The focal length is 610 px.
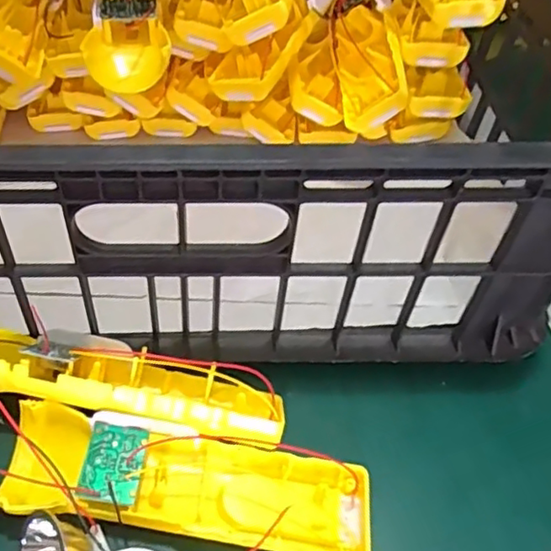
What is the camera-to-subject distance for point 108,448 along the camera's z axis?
10.46 inches

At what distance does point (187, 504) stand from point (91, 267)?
0.118 m

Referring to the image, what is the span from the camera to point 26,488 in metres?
0.247

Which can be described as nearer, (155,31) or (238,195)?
(238,195)

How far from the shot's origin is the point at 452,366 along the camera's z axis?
34.0cm

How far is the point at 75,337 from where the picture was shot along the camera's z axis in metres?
0.305

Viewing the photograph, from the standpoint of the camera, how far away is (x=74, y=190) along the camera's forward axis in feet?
0.798

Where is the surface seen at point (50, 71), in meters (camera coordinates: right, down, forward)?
(-0.148, -0.132, 0.387)

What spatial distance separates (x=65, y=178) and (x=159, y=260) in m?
0.061

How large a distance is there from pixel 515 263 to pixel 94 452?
211 millimetres

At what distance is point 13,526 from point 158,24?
29.6cm

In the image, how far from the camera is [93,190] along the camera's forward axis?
24.4cm

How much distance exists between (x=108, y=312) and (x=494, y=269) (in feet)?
0.675

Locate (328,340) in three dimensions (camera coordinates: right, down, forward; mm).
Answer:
(27, 36, 340)

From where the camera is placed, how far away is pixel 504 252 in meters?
0.295

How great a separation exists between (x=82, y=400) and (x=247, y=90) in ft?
0.721

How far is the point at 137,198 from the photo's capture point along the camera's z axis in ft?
0.823

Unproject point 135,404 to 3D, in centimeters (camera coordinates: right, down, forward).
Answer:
(-6.5, 5.9, 27.2)

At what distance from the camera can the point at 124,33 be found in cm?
38.9

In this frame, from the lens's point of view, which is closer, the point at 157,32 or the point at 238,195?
the point at 238,195
